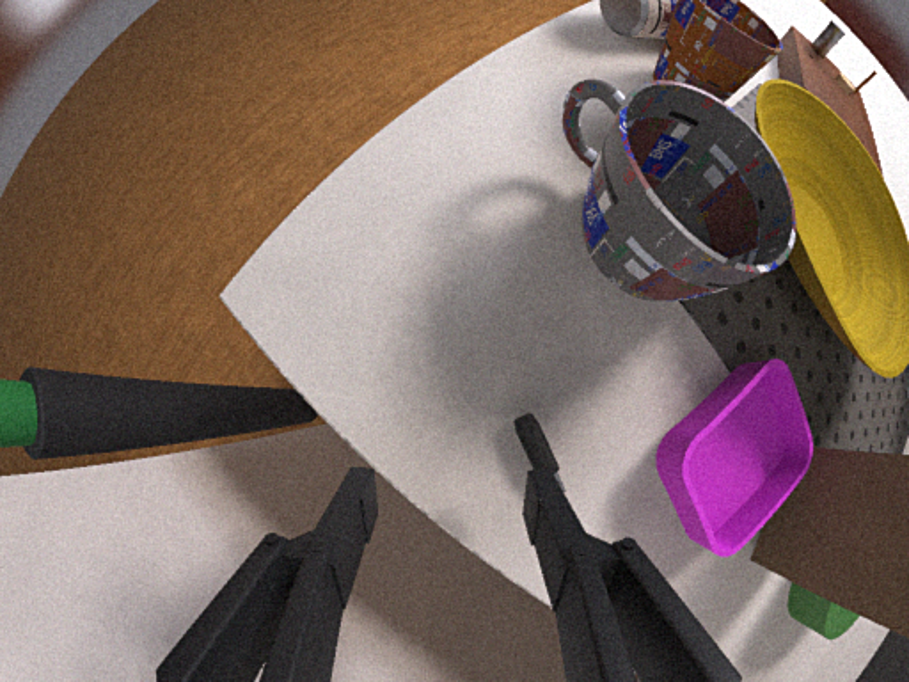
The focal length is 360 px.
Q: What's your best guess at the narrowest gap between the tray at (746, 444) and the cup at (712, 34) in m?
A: 0.190
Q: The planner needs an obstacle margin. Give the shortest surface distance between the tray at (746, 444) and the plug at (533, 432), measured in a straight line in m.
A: 0.056
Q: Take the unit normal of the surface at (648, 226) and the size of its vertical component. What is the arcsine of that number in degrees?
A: 1
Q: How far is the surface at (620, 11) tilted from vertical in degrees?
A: 0
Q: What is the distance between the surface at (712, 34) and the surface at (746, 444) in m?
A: 0.260
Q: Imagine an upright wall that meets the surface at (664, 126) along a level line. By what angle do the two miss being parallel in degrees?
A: 3
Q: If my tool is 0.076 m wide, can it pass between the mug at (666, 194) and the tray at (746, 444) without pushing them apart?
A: No.
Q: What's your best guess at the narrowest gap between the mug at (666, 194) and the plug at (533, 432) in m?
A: 0.080
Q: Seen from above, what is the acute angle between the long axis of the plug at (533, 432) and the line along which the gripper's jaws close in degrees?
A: 64
